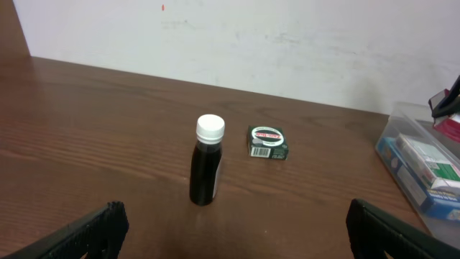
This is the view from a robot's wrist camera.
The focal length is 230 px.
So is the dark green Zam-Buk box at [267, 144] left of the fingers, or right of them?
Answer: right
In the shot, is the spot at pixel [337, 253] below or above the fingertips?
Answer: below
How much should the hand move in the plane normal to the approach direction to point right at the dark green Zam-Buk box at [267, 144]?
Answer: right by 58 mm, down by 117 mm
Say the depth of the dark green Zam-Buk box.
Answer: roughly 381 mm
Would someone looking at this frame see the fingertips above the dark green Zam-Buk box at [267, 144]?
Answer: no
